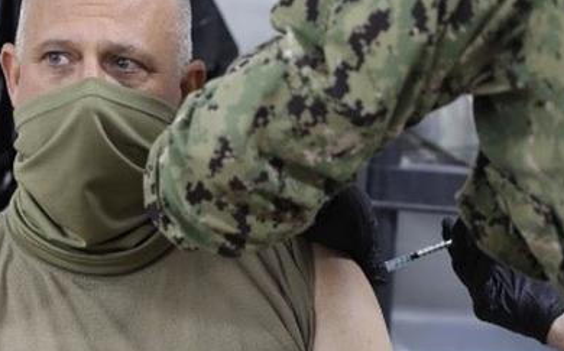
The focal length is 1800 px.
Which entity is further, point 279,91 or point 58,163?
point 58,163

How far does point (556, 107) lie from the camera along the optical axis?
1243 mm

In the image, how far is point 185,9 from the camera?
2.02m

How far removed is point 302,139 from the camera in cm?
129

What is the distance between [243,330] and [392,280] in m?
1.12

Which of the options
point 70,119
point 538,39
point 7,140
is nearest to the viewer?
point 538,39

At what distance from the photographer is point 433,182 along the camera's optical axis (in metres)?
2.79

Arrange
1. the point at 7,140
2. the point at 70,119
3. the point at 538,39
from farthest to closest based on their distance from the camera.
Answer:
the point at 7,140, the point at 70,119, the point at 538,39

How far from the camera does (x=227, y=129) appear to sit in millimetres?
1307

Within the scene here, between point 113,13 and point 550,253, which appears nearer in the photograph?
point 550,253

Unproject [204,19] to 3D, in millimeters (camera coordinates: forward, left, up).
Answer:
(2856, 123, 248)

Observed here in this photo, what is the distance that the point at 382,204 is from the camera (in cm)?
281

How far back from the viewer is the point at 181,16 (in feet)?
6.55

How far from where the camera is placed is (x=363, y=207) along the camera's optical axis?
2.01 m

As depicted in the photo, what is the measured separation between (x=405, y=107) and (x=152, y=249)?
683 millimetres

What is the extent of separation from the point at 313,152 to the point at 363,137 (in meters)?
0.04

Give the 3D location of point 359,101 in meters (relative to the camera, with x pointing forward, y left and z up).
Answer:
(1.25, -0.05, 0.05)

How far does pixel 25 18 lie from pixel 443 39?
83cm

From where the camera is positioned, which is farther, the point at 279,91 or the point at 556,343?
the point at 556,343

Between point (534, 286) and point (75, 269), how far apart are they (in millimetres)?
489

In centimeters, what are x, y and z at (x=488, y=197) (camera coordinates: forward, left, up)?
(141, -16, -2)

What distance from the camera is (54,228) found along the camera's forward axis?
188cm

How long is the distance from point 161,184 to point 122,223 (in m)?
0.48
